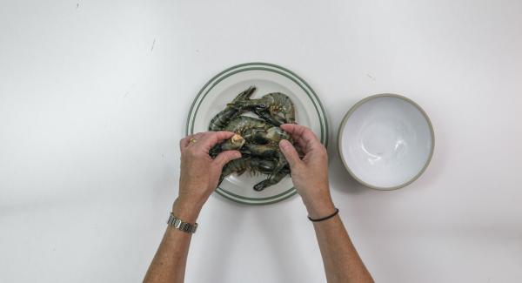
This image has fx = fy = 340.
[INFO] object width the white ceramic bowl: 191 millimetres
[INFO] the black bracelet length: 51 millimetres
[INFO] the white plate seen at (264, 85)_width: 271 millimetres
